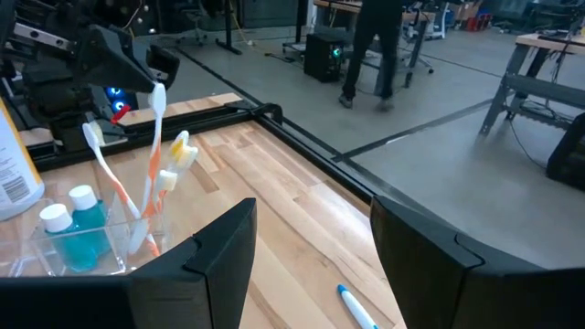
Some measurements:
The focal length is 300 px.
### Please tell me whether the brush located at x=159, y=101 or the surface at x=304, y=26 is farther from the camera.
the surface at x=304, y=26

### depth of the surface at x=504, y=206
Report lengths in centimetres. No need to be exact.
185 cm

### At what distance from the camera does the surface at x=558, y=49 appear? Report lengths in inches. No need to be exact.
82 in

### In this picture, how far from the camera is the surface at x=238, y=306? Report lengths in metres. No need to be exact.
0.08 m

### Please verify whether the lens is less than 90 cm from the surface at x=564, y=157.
nope

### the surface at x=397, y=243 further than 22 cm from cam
nope

